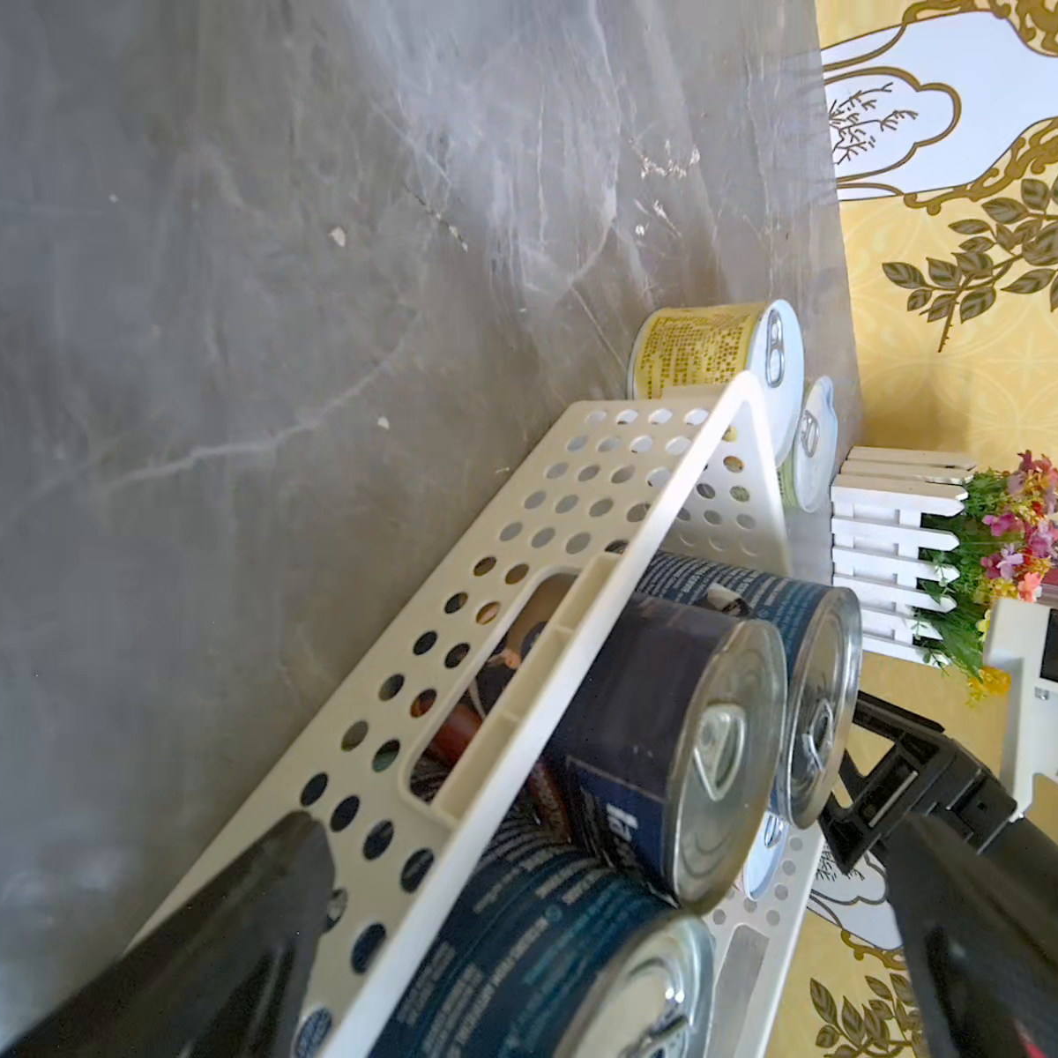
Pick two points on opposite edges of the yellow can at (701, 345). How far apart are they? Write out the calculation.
Actual size: about 8.8 cm
Edge pixels: (645, 321), (803, 390)
Size in pixels = sqrt((803 - 645)^2 + (390 - 321)^2) = 172 px
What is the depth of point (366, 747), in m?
0.16
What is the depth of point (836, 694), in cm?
23.4
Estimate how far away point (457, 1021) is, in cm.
12.5
